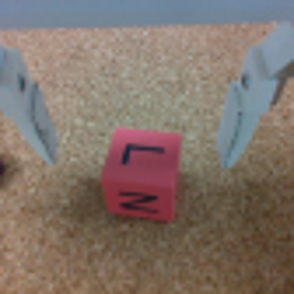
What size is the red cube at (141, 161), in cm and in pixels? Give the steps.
True size ≈ 4.5 cm
Edges: (135, 216), (145, 129)
Size in pixels = √((145 - 135)² + (216 - 129)²) = 88 px
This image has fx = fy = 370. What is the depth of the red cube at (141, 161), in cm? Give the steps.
Depth = focal length × true size / size in pixels = 370 × 4.5 / 88 = 18.9 cm
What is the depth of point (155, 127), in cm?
24.0
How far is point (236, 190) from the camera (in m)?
0.207
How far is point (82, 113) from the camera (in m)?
0.251
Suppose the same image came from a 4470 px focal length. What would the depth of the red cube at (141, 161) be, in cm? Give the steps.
Depth = focal length × true size / size in pixels = 4470 × 4.5 / 88 = 228.6 cm
